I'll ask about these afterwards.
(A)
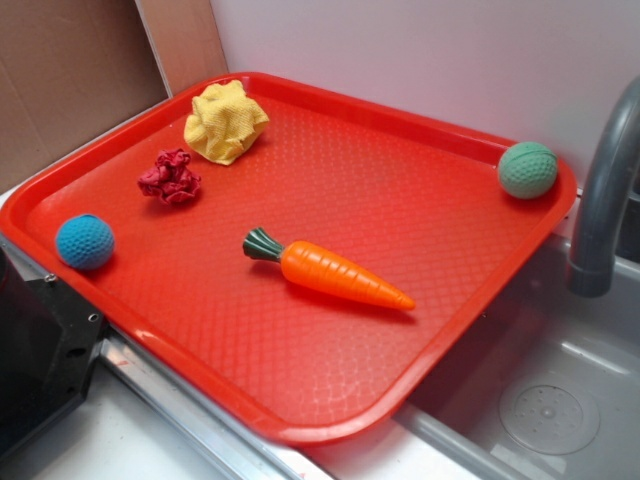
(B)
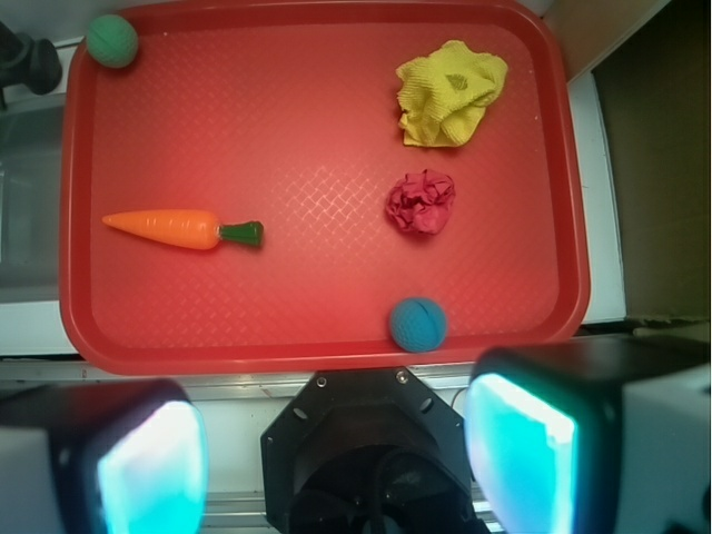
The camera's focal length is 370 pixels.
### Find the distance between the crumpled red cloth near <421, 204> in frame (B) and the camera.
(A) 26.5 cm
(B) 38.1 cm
(A) 26.5 cm

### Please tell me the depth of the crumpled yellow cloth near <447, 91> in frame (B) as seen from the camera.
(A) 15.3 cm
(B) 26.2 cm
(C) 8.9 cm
(B) 26.2 cm

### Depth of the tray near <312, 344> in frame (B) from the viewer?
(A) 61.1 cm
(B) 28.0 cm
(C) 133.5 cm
(B) 28.0 cm

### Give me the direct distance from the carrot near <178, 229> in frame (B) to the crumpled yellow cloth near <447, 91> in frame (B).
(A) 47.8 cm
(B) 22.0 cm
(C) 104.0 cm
(B) 22.0 cm

